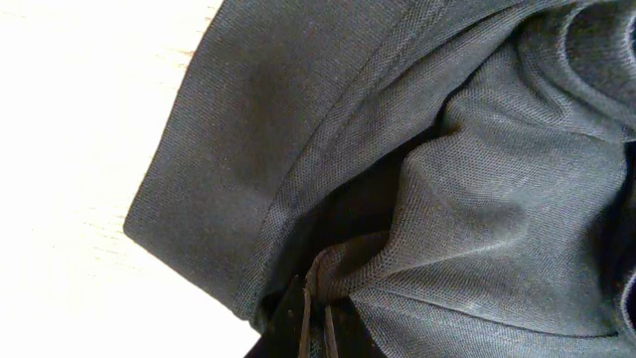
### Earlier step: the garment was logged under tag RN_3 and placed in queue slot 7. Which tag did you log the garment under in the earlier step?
The garment was logged under tag RN_3.

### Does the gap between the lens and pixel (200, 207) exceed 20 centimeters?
no

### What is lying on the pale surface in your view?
A dark piece of fabric

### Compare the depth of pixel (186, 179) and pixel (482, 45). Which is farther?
pixel (186, 179)

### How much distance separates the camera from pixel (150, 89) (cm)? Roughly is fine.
12 centimeters

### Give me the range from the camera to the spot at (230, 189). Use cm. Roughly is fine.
12 centimeters

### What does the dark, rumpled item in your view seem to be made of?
Woven or knitted cloth

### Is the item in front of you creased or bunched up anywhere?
Yes, it has several folds and is bunched up in places.

